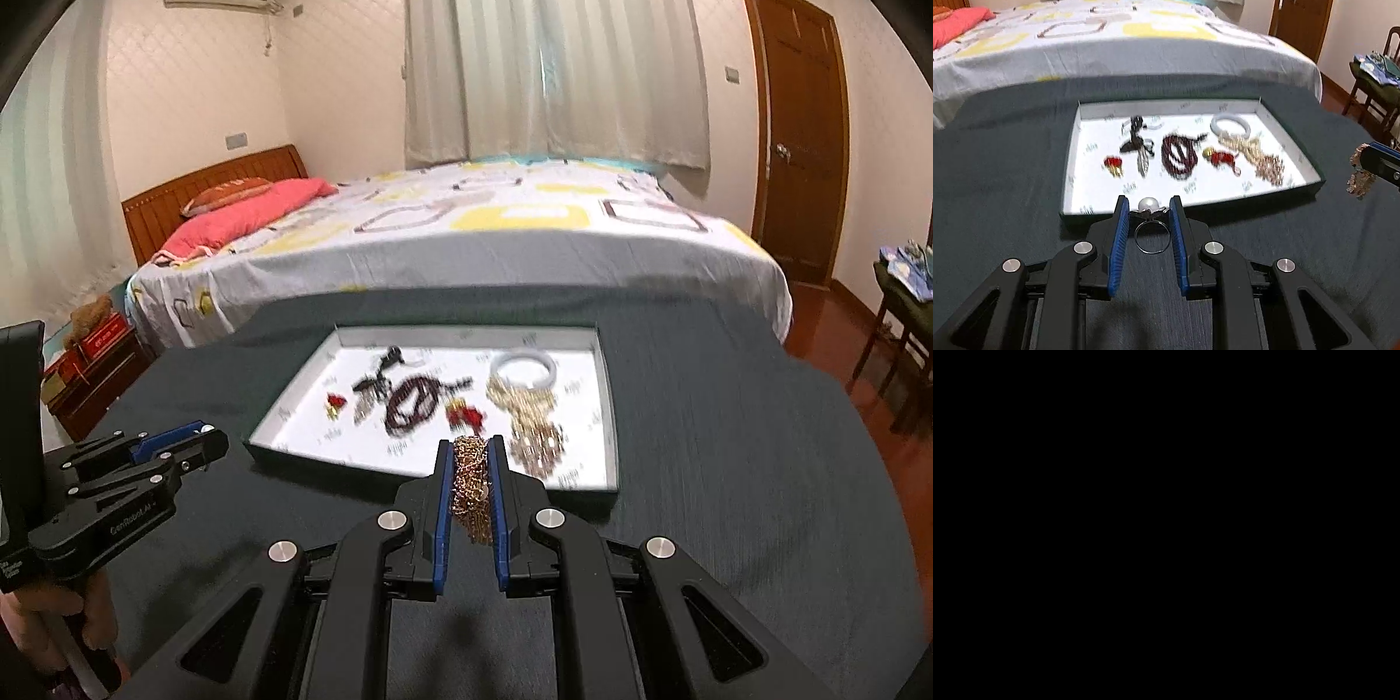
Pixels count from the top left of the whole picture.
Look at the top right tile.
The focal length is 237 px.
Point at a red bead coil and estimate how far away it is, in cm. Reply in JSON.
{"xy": [1180, 154], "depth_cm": 31.5}
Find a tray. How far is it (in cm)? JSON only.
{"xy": [1308, 162], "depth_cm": 28.2}
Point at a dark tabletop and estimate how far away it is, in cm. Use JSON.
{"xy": [958, 204], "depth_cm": 22.4}
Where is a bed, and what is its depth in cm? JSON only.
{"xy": [1111, 51], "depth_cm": 53.6}
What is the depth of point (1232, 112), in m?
0.41
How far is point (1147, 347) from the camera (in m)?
0.14
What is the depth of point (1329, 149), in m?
0.35
